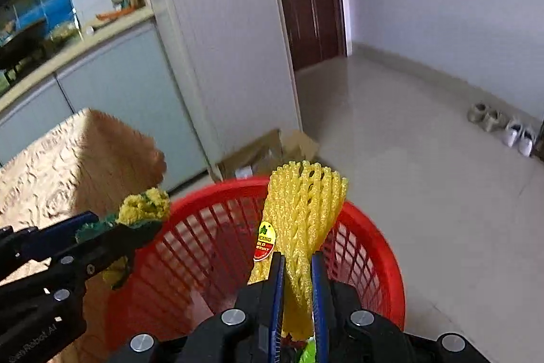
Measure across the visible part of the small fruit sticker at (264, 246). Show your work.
Physical size ≈ 1.8 cm
Edges: (262, 260), (269, 223)
Apparent size = sqrt((269 - 262)^2 + (260 - 223)^2) = 38 px
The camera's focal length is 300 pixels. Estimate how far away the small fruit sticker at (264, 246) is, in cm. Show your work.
Distance from the camera = focal length * physical size / apparent size = 300 * 1.8 / 38 = 14.2 cm
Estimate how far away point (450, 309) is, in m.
0.74
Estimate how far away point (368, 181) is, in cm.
114.3
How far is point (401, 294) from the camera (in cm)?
15.9
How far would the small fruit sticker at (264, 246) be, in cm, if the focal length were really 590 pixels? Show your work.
Distance from the camera = focal length * physical size / apparent size = 590 * 1.8 / 38 = 27.9 cm
